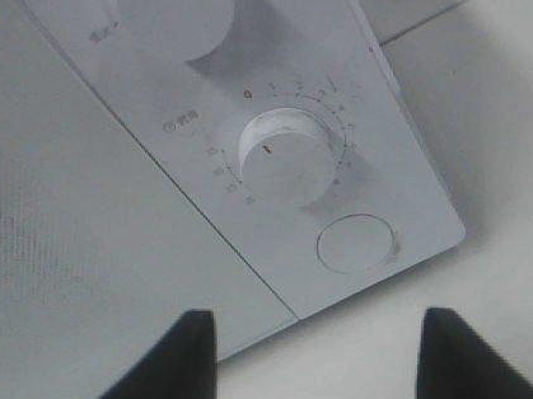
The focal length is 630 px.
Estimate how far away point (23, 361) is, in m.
0.306
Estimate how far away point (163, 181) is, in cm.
25.7
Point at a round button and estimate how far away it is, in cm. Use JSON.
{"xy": [355, 244], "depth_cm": 28.9}
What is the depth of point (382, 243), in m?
0.291
